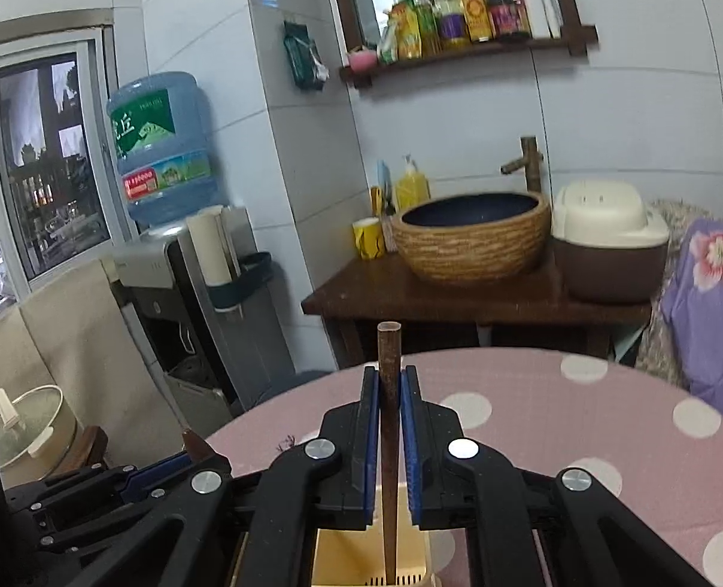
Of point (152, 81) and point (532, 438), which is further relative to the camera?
point (152, 81)

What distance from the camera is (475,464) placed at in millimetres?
69

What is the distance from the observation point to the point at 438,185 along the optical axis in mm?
1089

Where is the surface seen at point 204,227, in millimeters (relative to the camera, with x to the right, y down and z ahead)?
(-344, -142, 746)

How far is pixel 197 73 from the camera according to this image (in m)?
0.82

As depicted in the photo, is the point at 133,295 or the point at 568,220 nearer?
the point at 568,220

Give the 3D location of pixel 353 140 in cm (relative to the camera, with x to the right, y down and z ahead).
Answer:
(-3.1, -49.1, 111.4)

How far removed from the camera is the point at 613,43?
0.65m

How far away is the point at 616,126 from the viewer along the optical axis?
75.6cm

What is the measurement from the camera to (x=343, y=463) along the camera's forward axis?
0.251 ft

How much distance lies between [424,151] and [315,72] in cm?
41.5

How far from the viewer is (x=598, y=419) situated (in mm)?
358

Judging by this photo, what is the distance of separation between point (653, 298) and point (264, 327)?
38.26 inches

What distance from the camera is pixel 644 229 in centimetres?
47.6

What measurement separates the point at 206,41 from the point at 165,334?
841 millimetres

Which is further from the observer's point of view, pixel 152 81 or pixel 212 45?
pixel 212 45

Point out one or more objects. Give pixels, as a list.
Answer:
- dark wooden chopstick [389,473]

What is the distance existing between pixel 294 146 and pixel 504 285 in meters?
0.62
